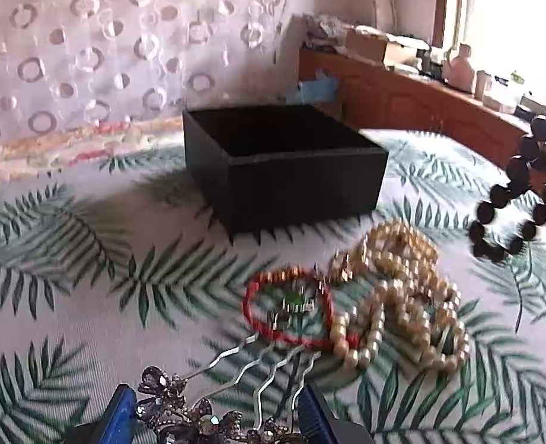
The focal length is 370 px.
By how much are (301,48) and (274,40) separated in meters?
0.200

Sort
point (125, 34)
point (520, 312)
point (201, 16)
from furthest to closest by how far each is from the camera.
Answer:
point (201, 16)
point (125, 34)
point (520, 312)

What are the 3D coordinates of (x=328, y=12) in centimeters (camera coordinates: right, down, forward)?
(41.9, -143.8, 216.5)

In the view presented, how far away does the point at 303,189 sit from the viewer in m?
0.255

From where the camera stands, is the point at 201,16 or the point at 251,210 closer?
the point at 251,210

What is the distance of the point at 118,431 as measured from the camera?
0.080 meters

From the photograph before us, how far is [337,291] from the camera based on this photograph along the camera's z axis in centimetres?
21.5

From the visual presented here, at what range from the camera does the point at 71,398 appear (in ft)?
0.444

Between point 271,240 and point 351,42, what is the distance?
77.61 inches

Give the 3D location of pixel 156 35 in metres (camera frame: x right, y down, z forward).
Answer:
(-0.597, -1.086, 1.800)

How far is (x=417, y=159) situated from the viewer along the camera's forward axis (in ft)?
1.402

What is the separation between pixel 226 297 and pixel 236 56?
7.035 ft

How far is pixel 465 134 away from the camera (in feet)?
4.473

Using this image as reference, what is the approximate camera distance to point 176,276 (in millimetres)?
213

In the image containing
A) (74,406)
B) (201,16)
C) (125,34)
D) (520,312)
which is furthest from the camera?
(201,16)

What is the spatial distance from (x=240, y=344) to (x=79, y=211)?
0.187 meters

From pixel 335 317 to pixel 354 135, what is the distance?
17.4cm

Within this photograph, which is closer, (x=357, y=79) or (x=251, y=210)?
(x=251, y=210)

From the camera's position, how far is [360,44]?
1.795 m

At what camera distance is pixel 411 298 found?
0.678 feet

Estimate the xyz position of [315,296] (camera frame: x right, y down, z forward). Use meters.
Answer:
(0.025, 0.042, 0.209)

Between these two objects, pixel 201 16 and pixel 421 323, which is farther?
pixel 201 16

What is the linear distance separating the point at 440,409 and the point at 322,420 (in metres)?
0.100
